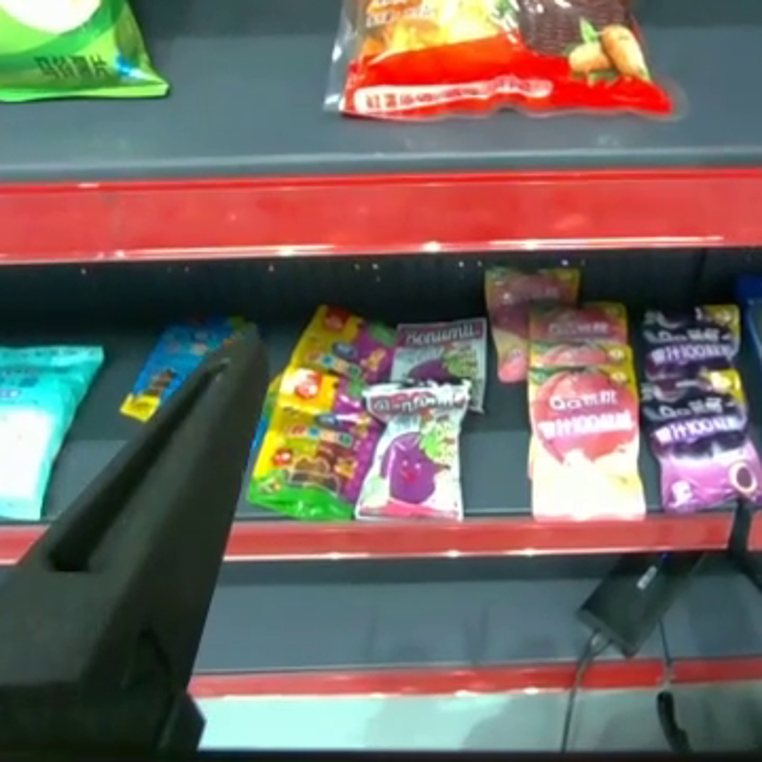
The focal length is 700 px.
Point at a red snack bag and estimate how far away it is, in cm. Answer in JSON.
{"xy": [447, 56], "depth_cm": 36.0}
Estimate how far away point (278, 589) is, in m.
1.014
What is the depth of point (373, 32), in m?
0.366
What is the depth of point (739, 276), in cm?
80.8
